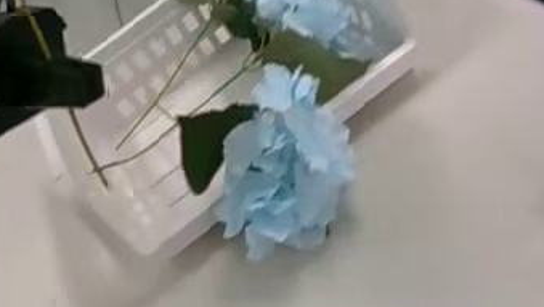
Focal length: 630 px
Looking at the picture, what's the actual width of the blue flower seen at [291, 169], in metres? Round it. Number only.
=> 0.10
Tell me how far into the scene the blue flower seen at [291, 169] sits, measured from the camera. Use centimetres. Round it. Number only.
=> 50
